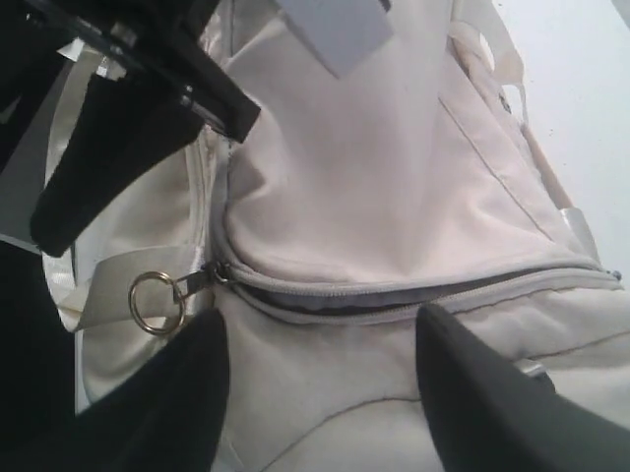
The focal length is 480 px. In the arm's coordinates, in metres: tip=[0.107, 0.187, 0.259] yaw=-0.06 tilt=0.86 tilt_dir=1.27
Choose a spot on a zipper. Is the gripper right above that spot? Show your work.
Zipper: at (394, 294)
Spot straight below the gripper: (236, 405)
Offset right in the picture ~ 0.080 m
Offset up in the picture ~ 0.059 m
Picture right, in the arm's axes = (cos(yaw), sin(yaw)) = (cos(-0.06), sin(-0.06)) = (0.998, -0.060)
Picture up, in the arm's axes = (-sin(yaw), cos(yaw)) = (0.060, 0.998)
Move = offset right * picture right + offset up * picture up = 0.080 * (0.998, -0.060) + 0.059 * (0.060, 0.998) = (0.083, 0.054) m
New position = tip + move = (0.107, 0.187) + (0.083, 0.054) = (0.190, 0.241) m
Length of the move = sqrt(0.083**2 + 0.054**2) = 0.099 m
Lined up (within 0.02 m)? 0.099 >= 0.02, so no
